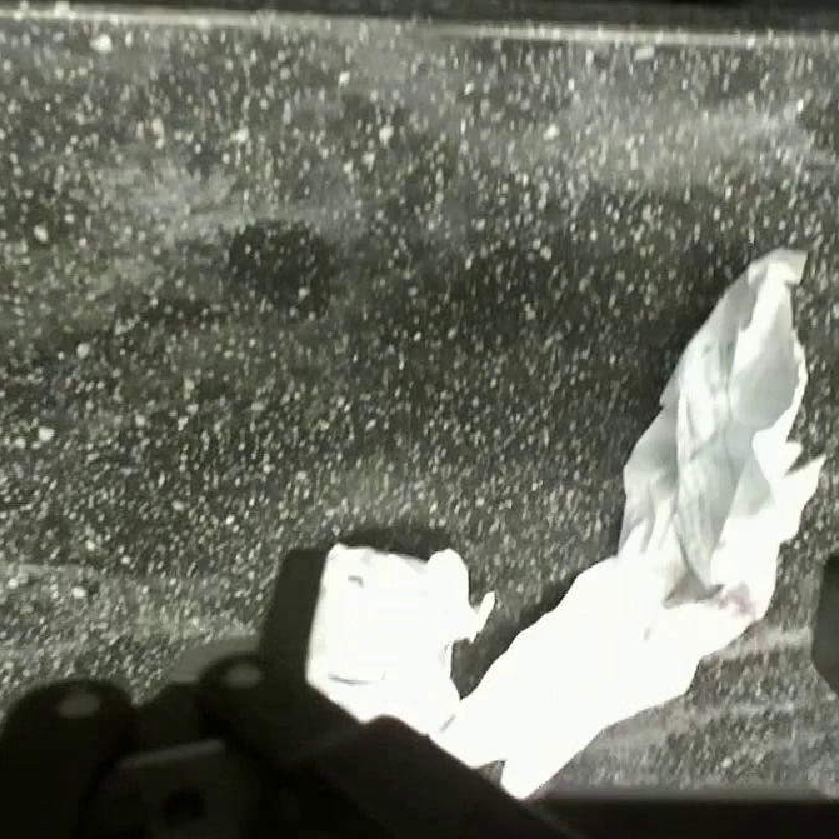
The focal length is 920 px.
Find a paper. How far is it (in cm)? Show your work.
Pixel: (662, 604)
Edges: (625, 503), (770, 597)
Size in pixels = sqrt((770 - 625)^2 + (597 - 503)^2) = 173 px
Physical size: about 6.1 cm
Depth = focal length * physical size / size in pixels = 920 * 6.1 / 173 = 32.4 cm
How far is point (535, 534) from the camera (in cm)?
35.9
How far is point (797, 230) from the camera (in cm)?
29.1
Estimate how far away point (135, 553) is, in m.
0.349
